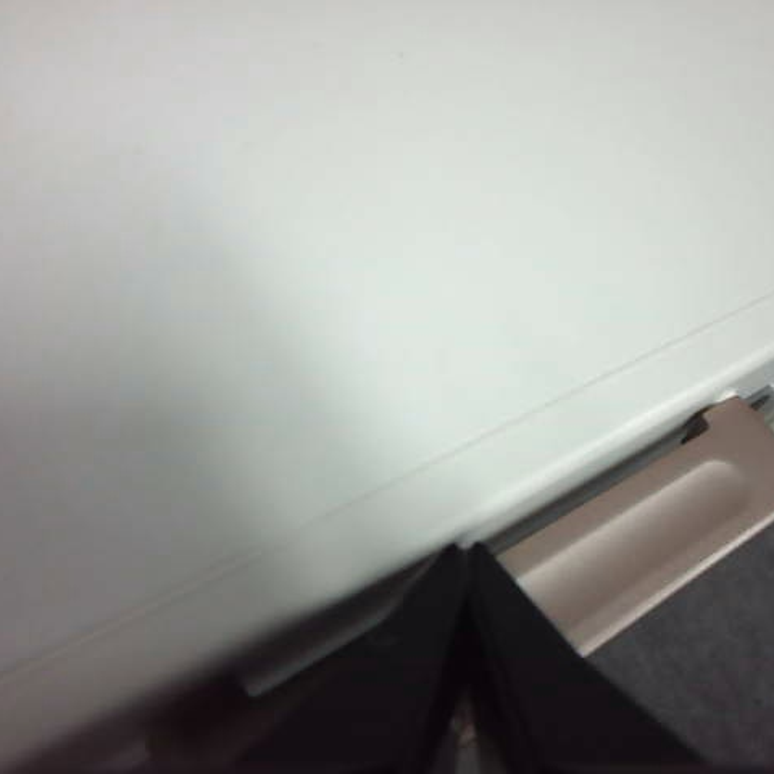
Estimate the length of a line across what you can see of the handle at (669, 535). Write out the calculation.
True size ≈ 2.1 cm
Endpoints: (629, 478), (697, 574)
Size in the image = √((697 - 629)² + (574 - 478)²) = 118 px
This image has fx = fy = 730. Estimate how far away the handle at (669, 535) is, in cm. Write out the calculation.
Distance = focal length × true size / size in the image = 730 × 2.1 / 118 = 13.0 cm
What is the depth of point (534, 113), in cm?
17.9
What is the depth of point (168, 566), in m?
0.11
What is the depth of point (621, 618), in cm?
12.9
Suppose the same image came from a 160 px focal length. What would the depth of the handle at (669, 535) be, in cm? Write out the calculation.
Distance = focal length × true size / size in the image = 160 × 2.1 / 118 = 2.8 cm
